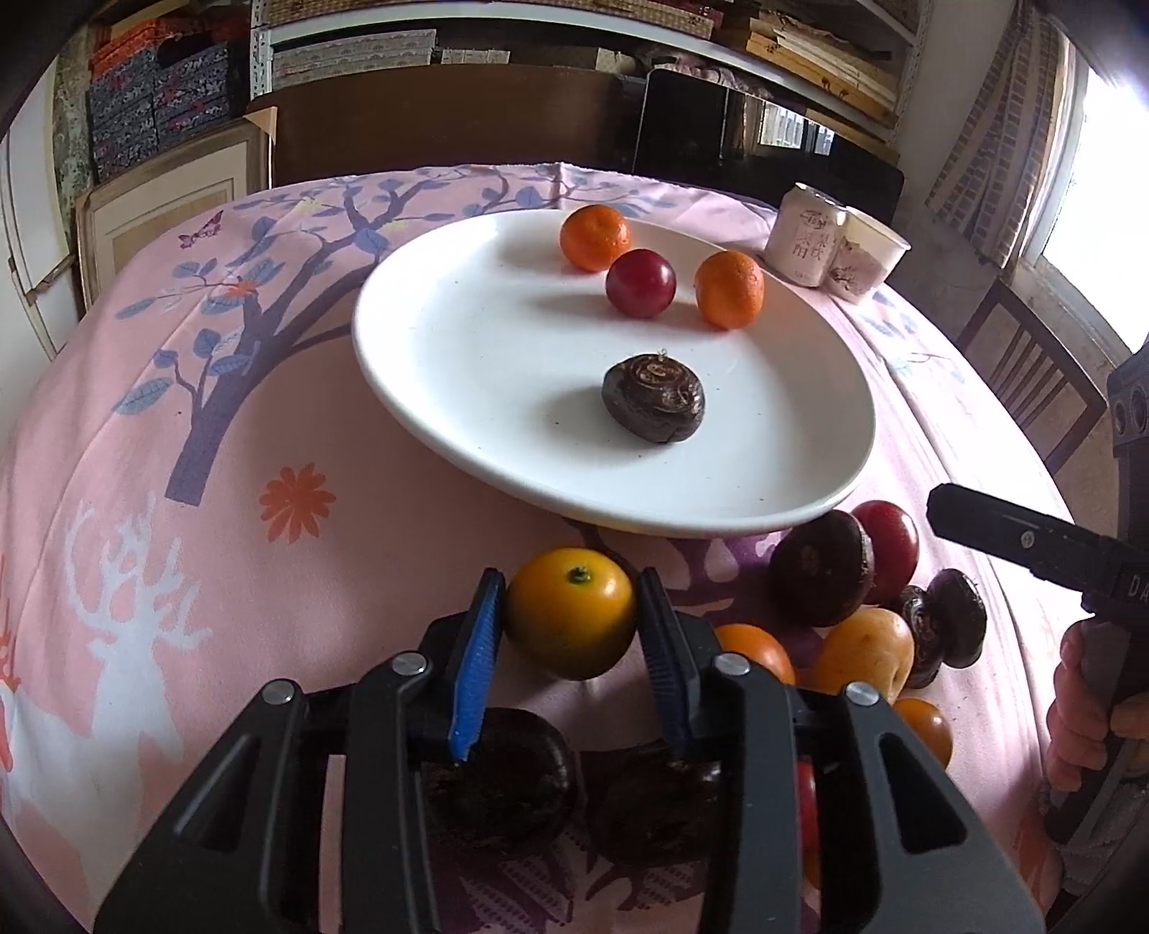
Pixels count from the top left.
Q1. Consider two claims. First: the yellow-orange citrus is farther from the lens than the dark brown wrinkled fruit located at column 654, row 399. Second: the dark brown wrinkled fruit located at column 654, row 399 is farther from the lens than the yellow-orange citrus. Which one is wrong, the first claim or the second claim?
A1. the first claim

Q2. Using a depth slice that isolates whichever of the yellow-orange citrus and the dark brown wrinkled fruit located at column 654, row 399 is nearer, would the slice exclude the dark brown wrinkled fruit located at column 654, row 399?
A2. yes

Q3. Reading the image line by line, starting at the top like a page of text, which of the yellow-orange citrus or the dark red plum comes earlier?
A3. the dark red plum

